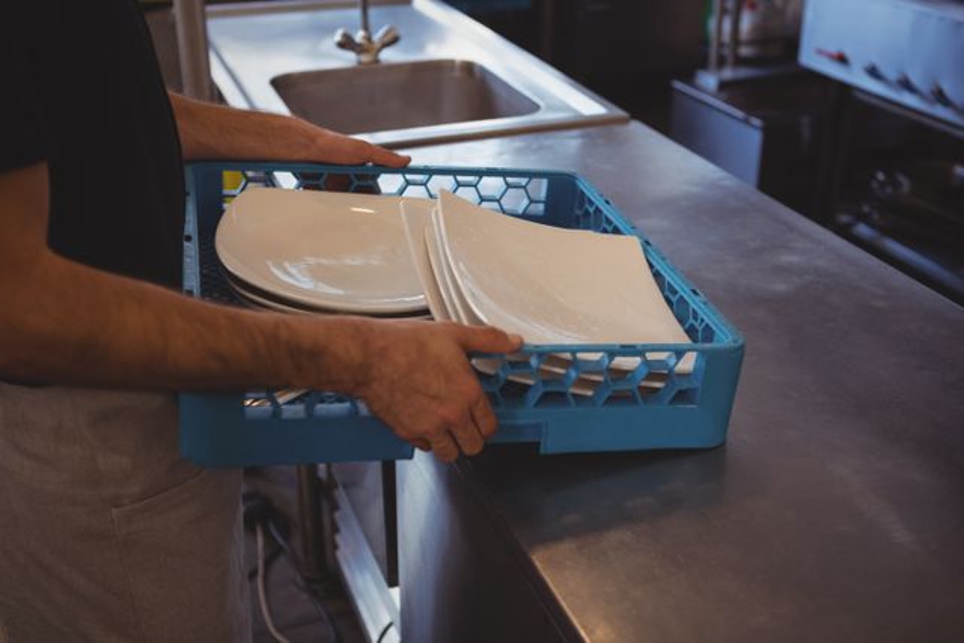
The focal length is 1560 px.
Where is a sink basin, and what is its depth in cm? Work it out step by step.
Location: (401, 97)
Endpoints: (280, 94), (536, 103)
Size in the image = sqrt((536 - 280)**2 + (103 - 94)**2) = 256 px
Real size ~ 39.6 cm
Distance from the camera = focal length * real size / size in the image = 1560 * 39.6 / 256 = 241.3 cm
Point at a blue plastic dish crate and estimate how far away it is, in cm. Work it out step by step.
Location: (515, 402)
Endpoints: (186, 289), (737, 366)
Size in the image = sqrt((737 - 186)**2 + (366 - 289)**2) = 556 px
Real size ~ 45.0 cm
Distance from the camera = focal length * real size / size in the image = 1560 * 45.0 / 556 = 126.3 cm
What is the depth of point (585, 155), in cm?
195.1
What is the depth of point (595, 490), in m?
1.273
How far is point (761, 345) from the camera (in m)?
1.463
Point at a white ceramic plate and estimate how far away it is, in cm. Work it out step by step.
Location: (556, 279)
Endpoints: (442, 237), (689, 339)
Size in the image = sqrt((689 - 442)**2 + (339 - 237)**2) = 267 px
Real size ~ 23.3 cm
Distance from the camera = focal length * real size / size in the image = 1560 * 23.3 / 267 = 136.1 cm
